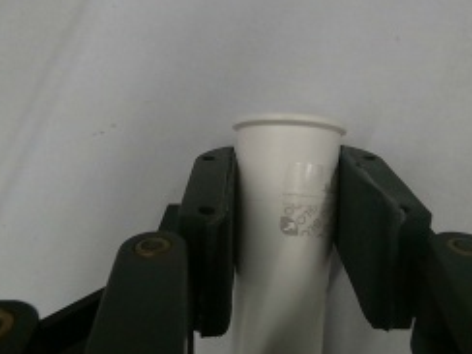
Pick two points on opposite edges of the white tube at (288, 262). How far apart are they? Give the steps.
Actual span ≈ 2.0 cm
Opposite edges: (239, 261), (328, 263)
Apparent span = √((328 − 239)² + (263 − 261)²) = 89 px
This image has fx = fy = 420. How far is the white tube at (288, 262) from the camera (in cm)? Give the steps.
Distance from the camera = focal length × actual span ÷ apparent span = 420 × 2.0 ÷ 89 = 9.4 cm
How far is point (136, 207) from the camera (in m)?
0.117
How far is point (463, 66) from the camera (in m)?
0.114
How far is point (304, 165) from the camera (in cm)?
9.2
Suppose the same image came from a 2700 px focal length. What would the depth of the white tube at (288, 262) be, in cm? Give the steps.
Distance from the camera = focal length × actual span ÷ apparent span = 2700 × 2.0 ÷ 89 = 60.7 cm
